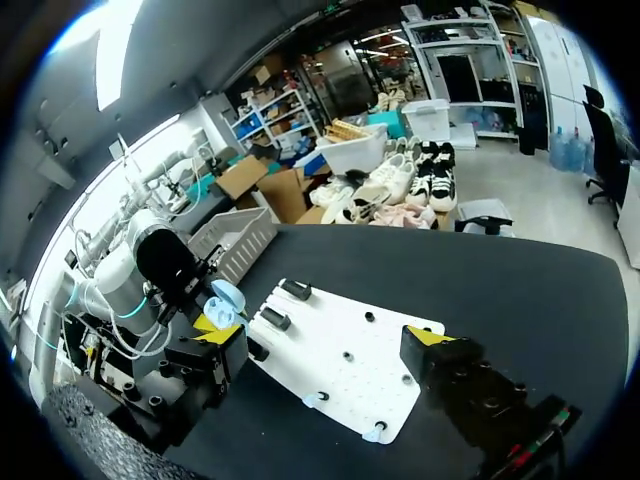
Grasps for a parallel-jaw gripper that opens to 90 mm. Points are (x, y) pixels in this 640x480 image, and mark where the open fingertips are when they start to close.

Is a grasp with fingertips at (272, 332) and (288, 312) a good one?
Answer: Yes

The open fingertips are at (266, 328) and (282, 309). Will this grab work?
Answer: Yes

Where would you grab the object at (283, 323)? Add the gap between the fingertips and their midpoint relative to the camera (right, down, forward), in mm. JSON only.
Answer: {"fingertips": [[272, 332], [287, 312]], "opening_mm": 41, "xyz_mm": [-71, 114, 318]}

